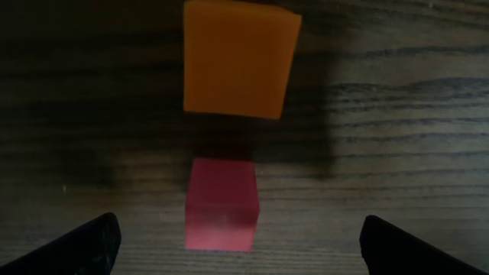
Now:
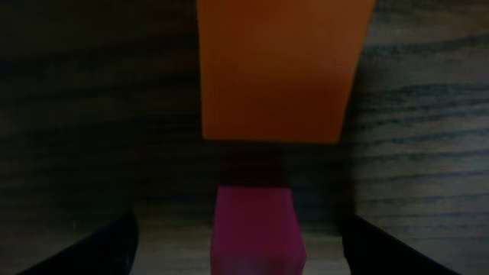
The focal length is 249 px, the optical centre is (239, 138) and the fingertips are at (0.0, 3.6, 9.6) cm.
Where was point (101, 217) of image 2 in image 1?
[90, 182]
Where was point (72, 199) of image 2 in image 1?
[65, 165]
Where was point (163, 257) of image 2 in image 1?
[144, 220]
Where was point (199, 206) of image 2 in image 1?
[176, 175]
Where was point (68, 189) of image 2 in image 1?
[62, 155]
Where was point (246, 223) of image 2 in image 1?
[215, 184]
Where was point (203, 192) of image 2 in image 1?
[180, 164]
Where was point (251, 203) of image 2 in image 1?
[220, 170]
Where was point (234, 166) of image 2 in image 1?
[207, 141]
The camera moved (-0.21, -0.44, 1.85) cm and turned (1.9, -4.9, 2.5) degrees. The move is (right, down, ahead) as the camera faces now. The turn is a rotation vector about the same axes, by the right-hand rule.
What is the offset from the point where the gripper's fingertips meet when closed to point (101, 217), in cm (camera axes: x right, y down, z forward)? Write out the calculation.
Match in image 1: (90, 182)
Lens distortion: small
Corrected for the turn = (90, 182) rotated by (-1.9, 4.9, -2.5) degrees = (119, 194)
Shift in y = 194 - 217 = -23 px
Pixels from centre = 194 - 138 = 56 px
Depth = (focal length · move down - pixels from centre · move ahead) / shift = (249 · (-0.44) - 56 · 1.85) / (-23) = (-109.56 - 103.6) / (-23) = -213.16 / (-23) = 9.3 cm
Right of the camera = (x - centre x) · depth / focal length = (101 - 239) · 9.3 / 249 = -5.2 cm
Down from the camera = (y - centre y) · depth / focal length = (217 - 138) · 9.3 / 249 = 3.0 cm
Offset = (right, down, depth) - fingertips = (-5.2, 3.0, 9.3) - (0.0, 3.6, 9.6) = (-5.2, -0.6, -0.3) cm
Between the fingers? no
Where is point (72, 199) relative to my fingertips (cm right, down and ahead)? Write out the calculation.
Match in image 1: (65, 165)
Lens distortion: small
Corrected for the turn = (65, 165) rotated by (-1.9, 4.9, -2.5) degrees = (96, 178)
Shift in x = 96 - 72 = 24 px
Pixels from centre = 96 - 239 = -143 px
Depth = (focal length · move right - pixels from centre · move ahead) / shift = (249 · (-0.21) - (-143) · 1.85) / 24 = (-52.29 - (-264.55)) / 24 = 212.26 / 24 = 8.8 cm
Right of the camera = (x - centre x) · depth / focal length = (72 - 239) · 8.8 / 249 = -5.9 cm
Down from the camera = (y - centre y) · depth / focal length = (199 - 138) · 8.8 / 249 = 2.2 cm
Offset = (right, down, depth) - fingertips = (-5.9, 2.2, 8.8) - (0.0, 3.6, 9.6) = (-5.9, -1.4, -0.8) cm
Between the fingers? no
